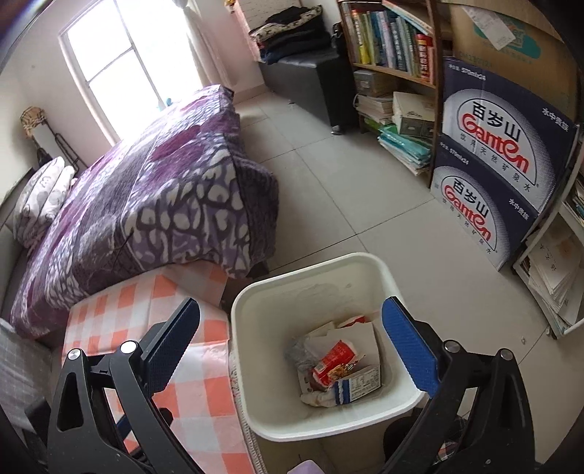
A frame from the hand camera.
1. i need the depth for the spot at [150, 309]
Relative to the camera, the spot at [150, 309] sits at a depth of 34.1 cm.
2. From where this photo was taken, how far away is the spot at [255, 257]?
In camera coordinates, the spot at [255, 257] has a depth of 48.3 cm.
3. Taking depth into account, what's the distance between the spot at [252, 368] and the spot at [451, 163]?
In the real scene, the spot at [252, 368] and the spot at [451, 163] are separated by 67.6 cm, point to point.
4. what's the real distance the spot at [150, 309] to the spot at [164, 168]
The spot at [150, 309] and the spot at [164, 168] sit about 33.1 cm from each other.
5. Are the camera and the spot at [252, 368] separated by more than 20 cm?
yes
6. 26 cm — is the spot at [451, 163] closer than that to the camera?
no
